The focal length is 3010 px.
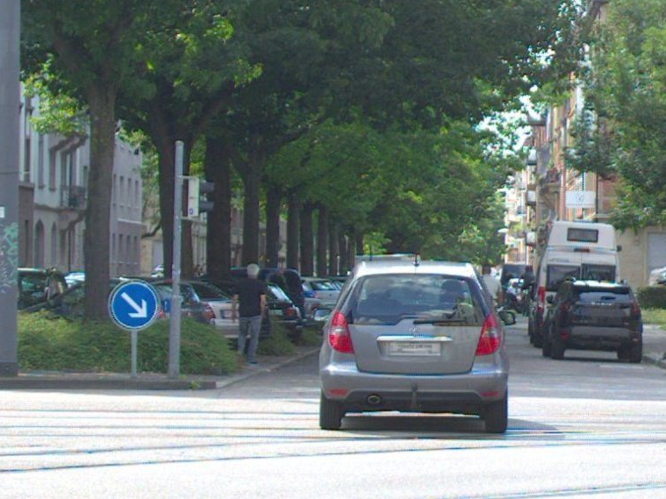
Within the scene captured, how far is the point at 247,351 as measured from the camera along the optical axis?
46615 millimetres

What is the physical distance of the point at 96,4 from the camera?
4759 centimetres

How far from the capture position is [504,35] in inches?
2246

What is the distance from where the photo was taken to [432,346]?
27.0 meters

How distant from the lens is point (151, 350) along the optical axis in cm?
4622
